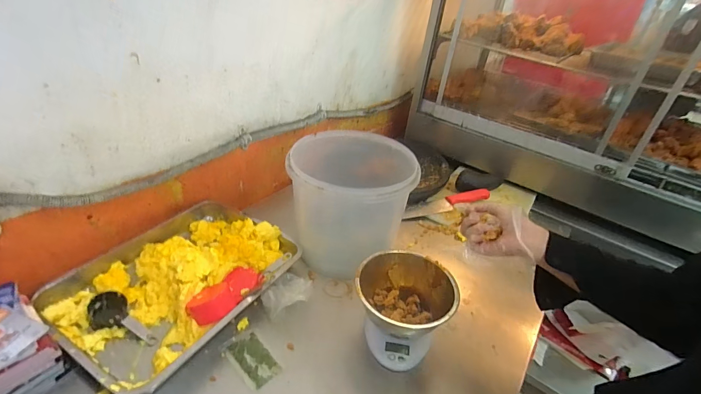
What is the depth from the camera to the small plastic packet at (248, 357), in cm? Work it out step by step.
Opposite edges: (232, 337), (268, 382)
Actual span parallel to the image plane ≈ 9.3 cm
Span in pixels = √((268 - 232)² + (382 - 337)²) = 58 px
Focal length ≈ 360 px
Distance = focal length × actual span / span in pixels = 360 × 9.3 / 58 = 57.7 cm
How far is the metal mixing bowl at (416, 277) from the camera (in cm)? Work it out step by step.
Opposite edges: (356, 292), (460, 292)
Actual span parallel to the image plane ≈ 18.5 cm
Span in pixels = 460 - 356 = 104 px
Distance = focal length × actual span / span in pixels = 360 × 18.5 / 104 = 64.0 cm
